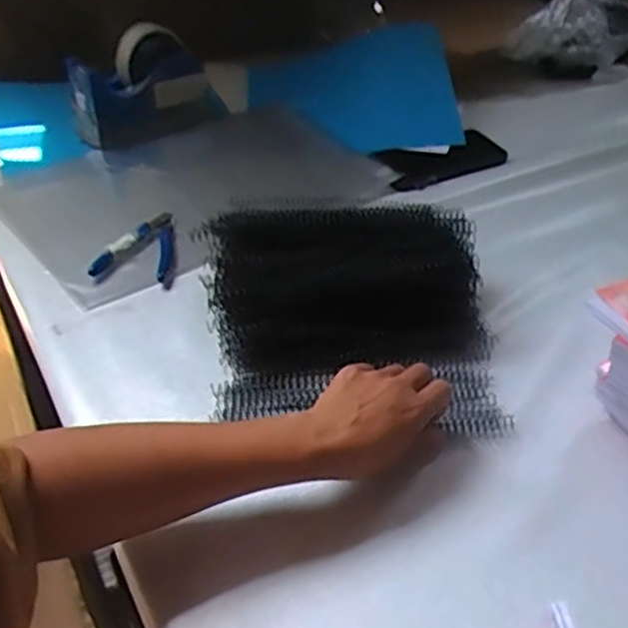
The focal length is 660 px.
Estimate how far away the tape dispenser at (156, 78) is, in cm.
78.3
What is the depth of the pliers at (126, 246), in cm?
66.0
